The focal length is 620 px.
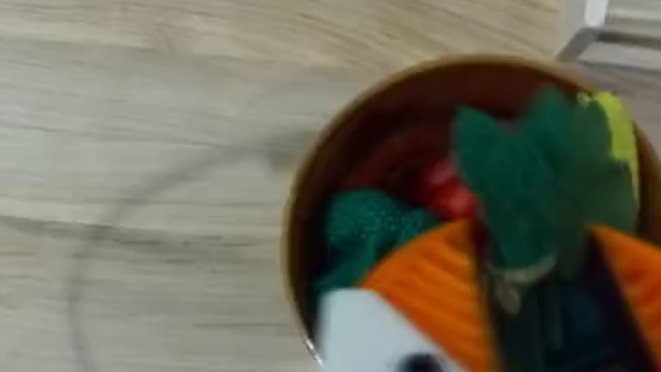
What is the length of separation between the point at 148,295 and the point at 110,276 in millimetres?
22

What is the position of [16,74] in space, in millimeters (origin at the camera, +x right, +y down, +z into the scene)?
(-161, -57, 339)

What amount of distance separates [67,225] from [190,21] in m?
0.122

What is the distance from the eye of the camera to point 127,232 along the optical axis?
1.071 feet

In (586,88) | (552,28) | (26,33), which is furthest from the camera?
(26,33)

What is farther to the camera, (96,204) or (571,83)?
(96,204)

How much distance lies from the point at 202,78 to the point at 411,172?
13.1 centimetres

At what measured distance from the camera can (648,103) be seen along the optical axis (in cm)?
30.7

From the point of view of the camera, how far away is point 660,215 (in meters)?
0.212

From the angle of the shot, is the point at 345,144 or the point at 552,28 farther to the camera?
the point at 552,28

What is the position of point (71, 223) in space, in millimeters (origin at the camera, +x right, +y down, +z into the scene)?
(-132, 20, 329)

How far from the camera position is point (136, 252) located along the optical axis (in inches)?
12.80

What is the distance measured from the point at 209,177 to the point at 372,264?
0.130 meters

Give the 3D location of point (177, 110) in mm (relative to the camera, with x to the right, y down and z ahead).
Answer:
(-78, -38, 329)

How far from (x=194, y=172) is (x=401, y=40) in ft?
0.411

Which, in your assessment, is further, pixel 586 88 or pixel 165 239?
pixel 165 239

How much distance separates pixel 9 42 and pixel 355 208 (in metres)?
0.222

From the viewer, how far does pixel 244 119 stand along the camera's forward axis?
12.82 inches

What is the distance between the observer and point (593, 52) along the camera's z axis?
306 mm

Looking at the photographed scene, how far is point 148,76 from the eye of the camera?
13.07 inches

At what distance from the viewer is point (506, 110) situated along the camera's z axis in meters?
0.239

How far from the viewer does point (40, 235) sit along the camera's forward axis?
1.084 feet

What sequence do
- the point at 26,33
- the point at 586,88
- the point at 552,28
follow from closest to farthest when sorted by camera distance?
1. the point at 586,88
2. the point at 552,28
3. the point at 26,33
